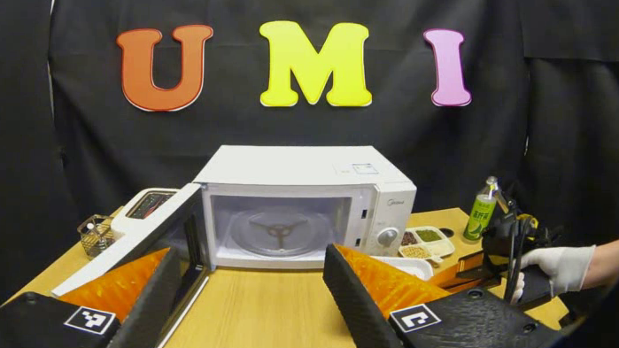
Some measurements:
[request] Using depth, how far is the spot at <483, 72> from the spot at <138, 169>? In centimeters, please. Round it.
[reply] 123 centimeters
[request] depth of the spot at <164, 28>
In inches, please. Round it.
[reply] 26 inches
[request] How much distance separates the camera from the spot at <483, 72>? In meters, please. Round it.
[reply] 0.81 meters
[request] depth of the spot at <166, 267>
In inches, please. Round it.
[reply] 5 inches
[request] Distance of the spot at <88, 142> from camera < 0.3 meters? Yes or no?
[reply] No
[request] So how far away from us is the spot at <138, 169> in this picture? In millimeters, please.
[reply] 765 millimeters
